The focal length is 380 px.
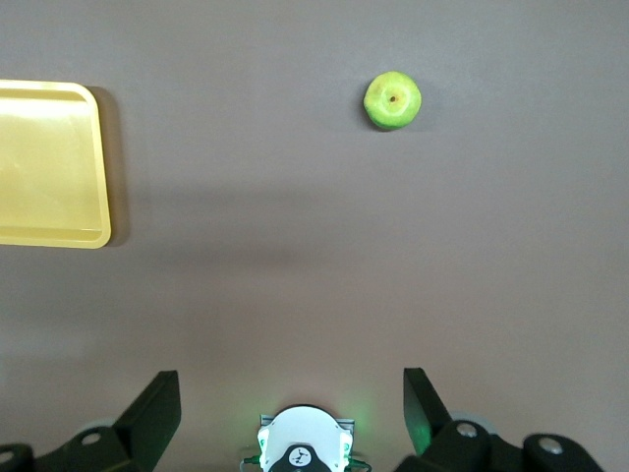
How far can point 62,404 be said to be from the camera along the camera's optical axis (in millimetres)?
775

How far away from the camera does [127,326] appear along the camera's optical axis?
71.8 cm

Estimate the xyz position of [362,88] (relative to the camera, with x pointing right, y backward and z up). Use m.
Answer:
(0.069, -0.581, 0.229)

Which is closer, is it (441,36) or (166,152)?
(441,36)

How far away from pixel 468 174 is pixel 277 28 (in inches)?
14.59

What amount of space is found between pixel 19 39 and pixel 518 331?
3.137ft

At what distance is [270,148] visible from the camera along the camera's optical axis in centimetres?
61.3

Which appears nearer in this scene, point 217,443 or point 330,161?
point 330,161

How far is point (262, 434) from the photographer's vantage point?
2.449 feet

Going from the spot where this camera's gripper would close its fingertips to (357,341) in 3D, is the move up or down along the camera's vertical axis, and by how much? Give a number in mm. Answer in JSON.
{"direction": "down", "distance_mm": 133}

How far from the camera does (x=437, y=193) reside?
0.619 m

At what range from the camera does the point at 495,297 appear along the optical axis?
0.664 meters

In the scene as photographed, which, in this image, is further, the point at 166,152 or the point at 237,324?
the point at 237,324

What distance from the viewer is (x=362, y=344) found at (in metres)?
0.703

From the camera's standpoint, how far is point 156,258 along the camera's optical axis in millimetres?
675

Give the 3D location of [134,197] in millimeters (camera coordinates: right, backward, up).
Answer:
(-312, -646, 69)

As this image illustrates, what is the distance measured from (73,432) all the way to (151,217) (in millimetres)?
519

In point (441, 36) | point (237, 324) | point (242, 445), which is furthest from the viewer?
point (242, 445)

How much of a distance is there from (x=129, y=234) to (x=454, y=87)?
1.936 feet

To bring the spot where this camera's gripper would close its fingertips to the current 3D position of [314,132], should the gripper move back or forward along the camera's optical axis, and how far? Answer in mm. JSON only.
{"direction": "forward", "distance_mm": 438}

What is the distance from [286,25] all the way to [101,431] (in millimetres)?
586

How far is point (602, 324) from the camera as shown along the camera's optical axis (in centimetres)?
66.8

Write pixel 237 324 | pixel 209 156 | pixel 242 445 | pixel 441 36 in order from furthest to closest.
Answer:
pixel 242 445
pixel 237 324
pixel 209 156
pixel 441 36

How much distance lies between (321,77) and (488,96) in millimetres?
256

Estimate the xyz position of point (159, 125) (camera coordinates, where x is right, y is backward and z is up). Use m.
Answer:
(-0.254, -0.611, 0.181)

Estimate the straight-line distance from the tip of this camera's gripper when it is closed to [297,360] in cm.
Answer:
58.3

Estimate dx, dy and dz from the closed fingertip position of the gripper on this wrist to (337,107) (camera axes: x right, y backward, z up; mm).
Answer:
(43, -427, 262)
